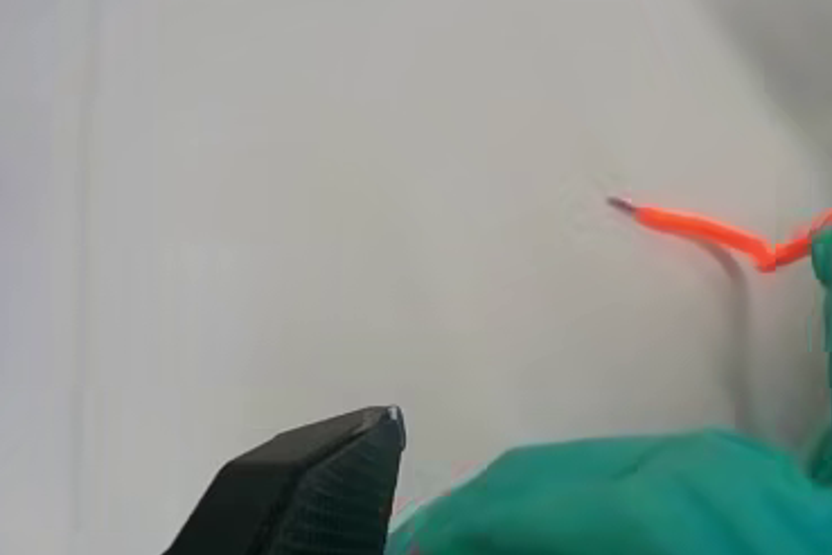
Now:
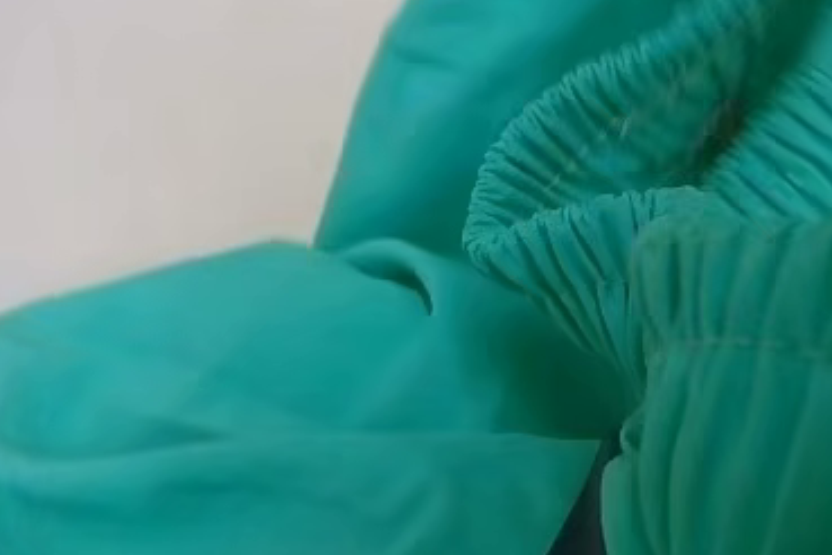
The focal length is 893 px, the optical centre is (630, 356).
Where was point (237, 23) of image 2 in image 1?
[489, 358]
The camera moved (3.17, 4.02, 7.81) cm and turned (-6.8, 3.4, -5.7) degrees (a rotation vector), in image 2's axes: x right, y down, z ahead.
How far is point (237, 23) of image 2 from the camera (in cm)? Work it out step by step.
Match in image 1: (489, 358)
Lens distortion: small
Corrected for the turn = (489, 358) rotated by (6.8, -3.4, 5.7) degrees = (439, 234)
Parallax in y = 234 - 23 = 211 px
Pixels from centre = 234 - 356 = -122 px
Depth = (focal length * move down - pixels from centre * move ahead) / parallax = (893 * 4.02 - (-122) * 7.81) / 211 = (3589.86 - (-952.82)) / 211 = 4542.68 / 211 = 21.5 cm
